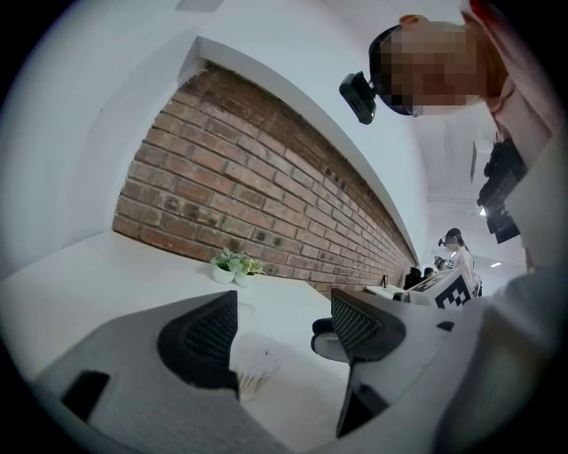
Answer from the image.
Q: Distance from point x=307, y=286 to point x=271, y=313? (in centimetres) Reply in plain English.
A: distance from point x=271, y=313 to point x=307, y=286 is roughly 32.1 cm
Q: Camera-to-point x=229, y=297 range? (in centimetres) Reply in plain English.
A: The distance from the camera to point x=229, y=297 is 8.1 cm.
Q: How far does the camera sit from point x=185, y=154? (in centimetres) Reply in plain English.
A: Relative to the camera, point x=185, y=154 sits at a depth of 33.6 cm.
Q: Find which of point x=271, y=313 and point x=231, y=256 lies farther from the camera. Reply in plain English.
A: Looking at point x=271, y=313 and point x=231, y=256, the one further back is point x=231, y=256.
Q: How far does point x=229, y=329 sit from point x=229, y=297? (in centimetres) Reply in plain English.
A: The distance of point x=229, y=297 from point x=229, y=329 is about 2.2 cm.
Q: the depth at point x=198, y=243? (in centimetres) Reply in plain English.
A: Relative to the camera, point x=198, y=243 sits at a depth of 39.2 cm.
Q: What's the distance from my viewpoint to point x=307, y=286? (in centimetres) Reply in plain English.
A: Relative to the camera, point x=307, y=286 sits at a depth of 57.6 cm.
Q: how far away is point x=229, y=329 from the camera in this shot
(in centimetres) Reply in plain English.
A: The image puts point x=229, y=329 at a depth of 7.3 cm.
